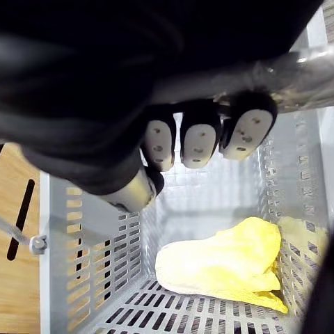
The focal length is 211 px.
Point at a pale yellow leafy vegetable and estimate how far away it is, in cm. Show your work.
Position in the image: (225, 264)
Endpoints: (165, 245), (275, 266)
Apparent span = √((275 − 165)² + (266 − 245)²) = 112 px
Real span ≈ 15.0 cm
Distance from the camera = focal length × real span ÷ apparent span = 211 × 15.0 ÷ 112 = 28.3 cm
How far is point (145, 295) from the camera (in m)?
0.294
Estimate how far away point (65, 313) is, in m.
0.213
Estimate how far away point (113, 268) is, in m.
0.294
